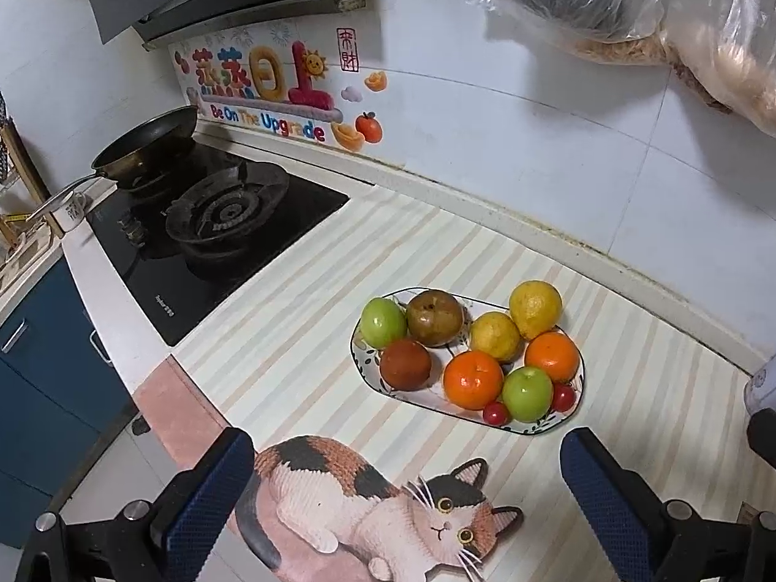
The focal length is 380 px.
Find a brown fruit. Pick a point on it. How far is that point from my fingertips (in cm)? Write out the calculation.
Where the fingertips would meet: pixel (404, 417), depth: about 13.1 cm
Brown fruit: pixel (403, 367), depth: about 38.6 cm
Forward = object depth - fingertip depth = 38.6 - 13.1 = 25.5 cm
Right of the fingertips: about -0.1 cm
Down from the fingertips: about 1.4 cm
Straight-line distance = sqrt(forward^2 + right^2 + down^2) = sqrt(25.5^2 + (-0.1)^2 + 1.4^2) = 25.5 cm
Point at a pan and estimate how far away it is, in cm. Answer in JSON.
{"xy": [145, 148], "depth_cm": 61.8}
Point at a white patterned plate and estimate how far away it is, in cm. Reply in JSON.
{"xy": [431, 397], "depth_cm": 40.9}
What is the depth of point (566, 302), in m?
0.494
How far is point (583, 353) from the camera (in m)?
0.445
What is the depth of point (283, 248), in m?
0.580
